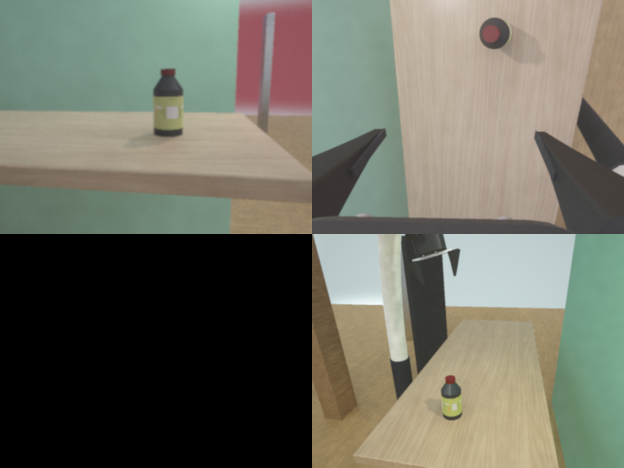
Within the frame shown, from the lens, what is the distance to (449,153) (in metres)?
0.642

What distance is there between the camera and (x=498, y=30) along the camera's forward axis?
13.39 inches

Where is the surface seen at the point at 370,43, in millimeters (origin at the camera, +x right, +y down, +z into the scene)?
(-370, -284, 742)

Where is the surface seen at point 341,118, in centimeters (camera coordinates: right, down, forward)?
(-42.3, -0.1, 68.9)

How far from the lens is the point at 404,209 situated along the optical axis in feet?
4.039

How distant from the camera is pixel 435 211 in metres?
0.765

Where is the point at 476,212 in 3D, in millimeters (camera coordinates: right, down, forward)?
(31, 318, 710)

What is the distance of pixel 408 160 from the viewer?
703 millimetres

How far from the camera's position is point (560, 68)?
0.451 meters

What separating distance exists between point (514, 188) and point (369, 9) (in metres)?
0.798

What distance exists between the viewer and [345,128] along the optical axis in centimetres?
71.1

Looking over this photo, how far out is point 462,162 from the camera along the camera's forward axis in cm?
64.2

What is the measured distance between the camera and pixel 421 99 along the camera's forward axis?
0.592 meters
